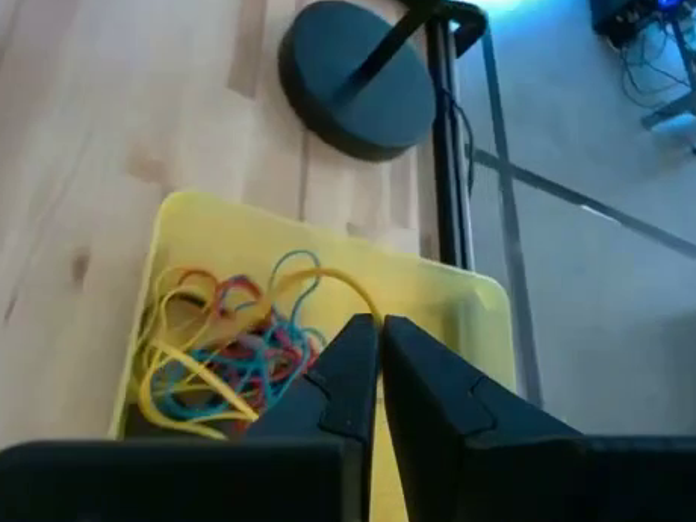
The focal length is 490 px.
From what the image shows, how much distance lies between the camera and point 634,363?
6.642ft

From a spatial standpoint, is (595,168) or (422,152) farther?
(595,168)

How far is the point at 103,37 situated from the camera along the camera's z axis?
33.9cm

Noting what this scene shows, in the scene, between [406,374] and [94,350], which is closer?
[406,374]

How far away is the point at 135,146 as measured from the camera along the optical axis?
32.6cm

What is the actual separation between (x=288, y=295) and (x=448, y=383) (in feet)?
0.84

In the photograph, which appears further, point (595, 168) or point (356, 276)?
point (595, 168)

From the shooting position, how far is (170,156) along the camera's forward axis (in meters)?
0.34

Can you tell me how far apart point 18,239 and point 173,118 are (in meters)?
0.13

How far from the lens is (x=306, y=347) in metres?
0.30

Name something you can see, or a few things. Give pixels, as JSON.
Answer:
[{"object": "yellow rubber band", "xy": [356, 283]}]

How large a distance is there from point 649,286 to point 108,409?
2.53m

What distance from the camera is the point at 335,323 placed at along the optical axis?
1.196 feet

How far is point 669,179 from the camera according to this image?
281.0 cm

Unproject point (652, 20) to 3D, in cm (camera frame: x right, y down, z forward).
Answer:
(186.5, -147.1, 300.0)

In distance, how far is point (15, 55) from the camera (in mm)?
303

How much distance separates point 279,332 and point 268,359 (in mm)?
19

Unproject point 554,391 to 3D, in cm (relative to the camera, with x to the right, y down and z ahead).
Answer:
(71.4, 45.0, 171.4)
